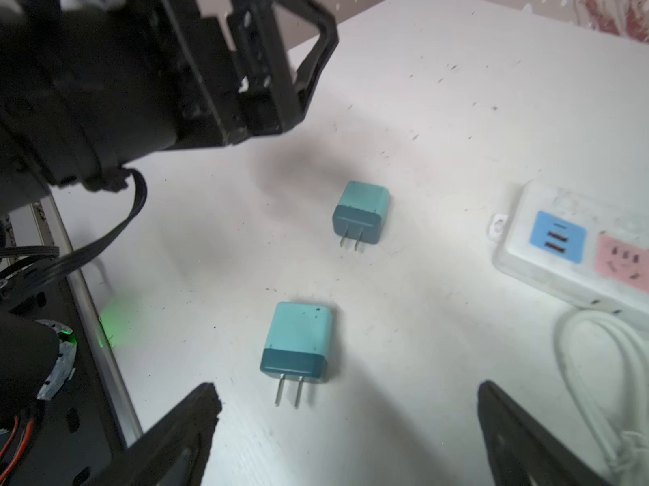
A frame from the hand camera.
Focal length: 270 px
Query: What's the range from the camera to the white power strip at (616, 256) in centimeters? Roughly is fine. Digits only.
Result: 18
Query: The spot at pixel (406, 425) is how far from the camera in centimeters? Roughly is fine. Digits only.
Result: 17
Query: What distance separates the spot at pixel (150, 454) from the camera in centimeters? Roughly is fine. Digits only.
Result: 7
